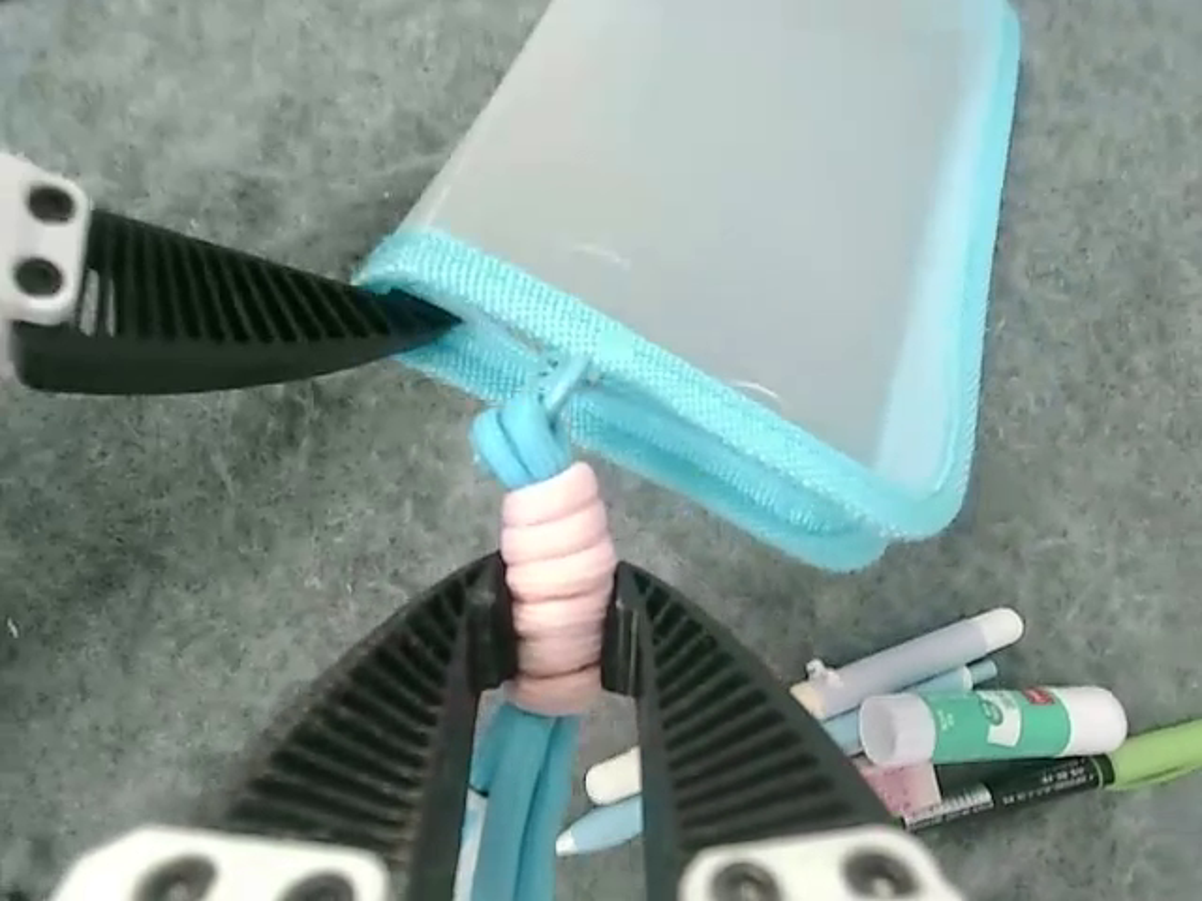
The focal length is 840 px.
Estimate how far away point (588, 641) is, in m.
0.13
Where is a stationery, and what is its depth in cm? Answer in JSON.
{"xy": [949, 723], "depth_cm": 24.5}
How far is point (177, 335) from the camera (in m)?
0.13
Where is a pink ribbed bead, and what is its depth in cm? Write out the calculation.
Pixel: (556, 535)
Edge pixels: (552, 479), (571, 713)
Span in the image = √((571 - 552)² + (713 - 479)²) = 235 px
Physical span ≈ 3.6 cm
Depth = focal length × physical span / span in the image = 840 × 3.6 / 235 = 12.9 cm
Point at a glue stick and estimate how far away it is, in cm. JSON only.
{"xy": [996, 721], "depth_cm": 24.9}
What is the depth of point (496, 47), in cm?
26.9
